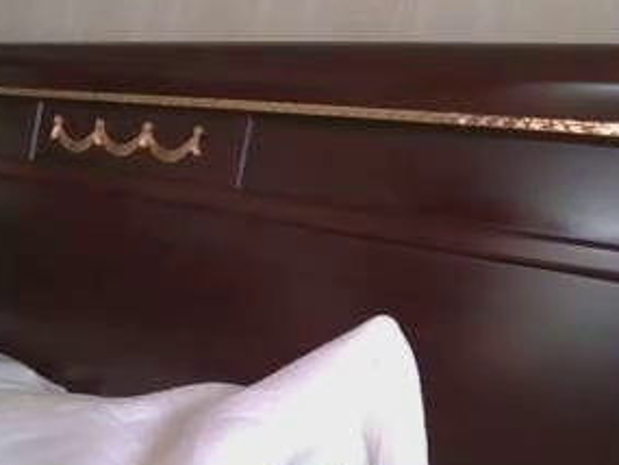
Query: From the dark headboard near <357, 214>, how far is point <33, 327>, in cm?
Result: roughly 66.3 cm
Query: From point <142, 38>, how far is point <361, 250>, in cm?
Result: roughly 59.5 cm
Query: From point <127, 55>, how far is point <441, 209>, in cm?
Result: roughly 59.5 cm
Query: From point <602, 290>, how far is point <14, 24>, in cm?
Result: roughly 123.5 cm
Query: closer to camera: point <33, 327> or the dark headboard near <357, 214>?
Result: The closer one is the dark headboard near <357, 214>.
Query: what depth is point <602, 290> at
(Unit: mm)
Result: 843 mm, roughly.
